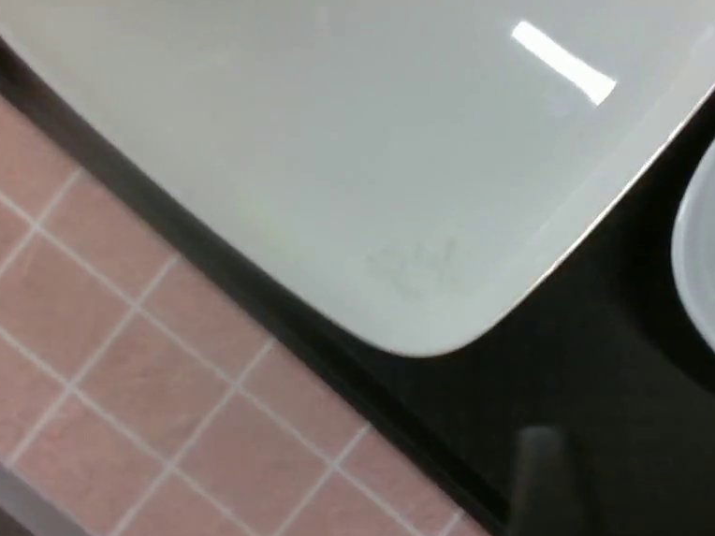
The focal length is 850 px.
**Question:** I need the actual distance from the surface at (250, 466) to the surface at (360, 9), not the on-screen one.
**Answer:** 7.0 inches

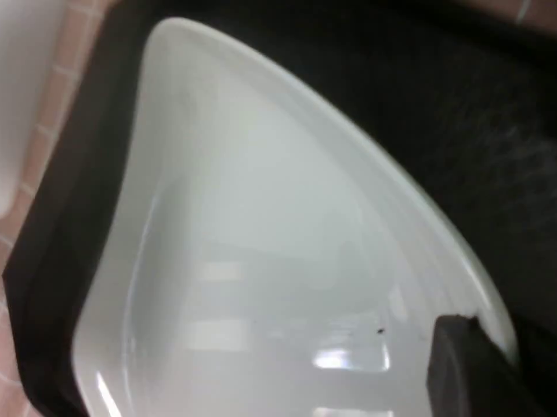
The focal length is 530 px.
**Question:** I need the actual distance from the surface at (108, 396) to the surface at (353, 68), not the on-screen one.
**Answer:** 9.3 inches

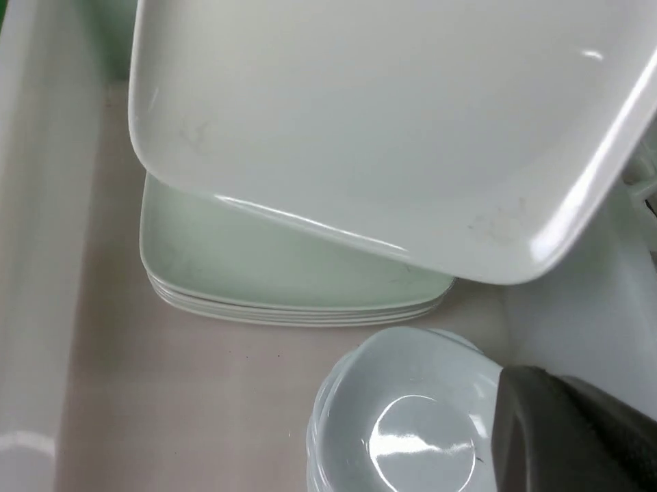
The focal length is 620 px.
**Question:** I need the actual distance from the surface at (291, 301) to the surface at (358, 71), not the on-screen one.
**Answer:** 7.8 inches

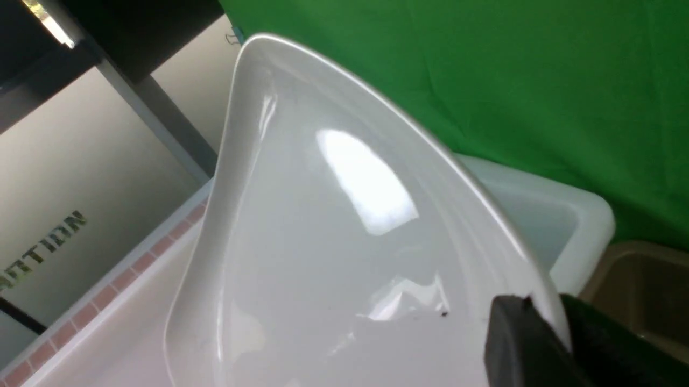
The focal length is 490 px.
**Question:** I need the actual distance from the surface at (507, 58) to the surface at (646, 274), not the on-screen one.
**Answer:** 7.8 inches

